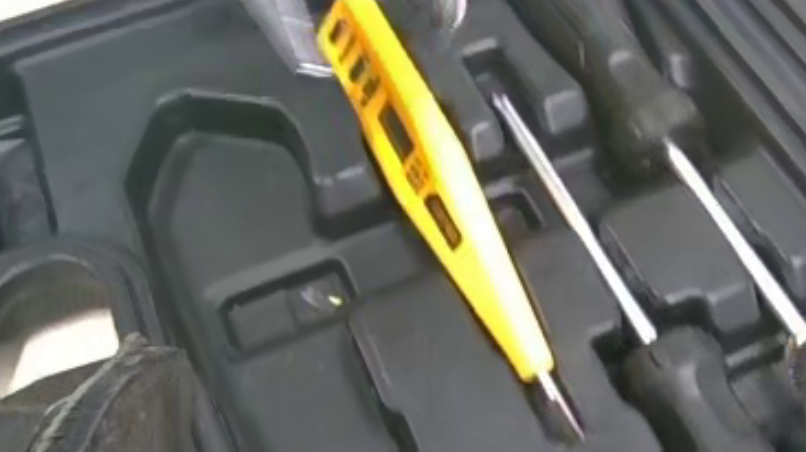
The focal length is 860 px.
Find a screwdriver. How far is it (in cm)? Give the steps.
Pixel: (420, 154)
Edges: (425, 236), (484, 202)
Apparent size = sqrt((484 - 425)**2 + (236 - 202)**2) = 68 px
Physical size ~ 1.5 cm
Distance from the camera = focal length * physical size / apparent size = 860 * 1.5 / 68 = 19.0 cm
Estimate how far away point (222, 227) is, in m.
0.198
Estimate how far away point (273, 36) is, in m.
0.148
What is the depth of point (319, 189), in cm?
19.1
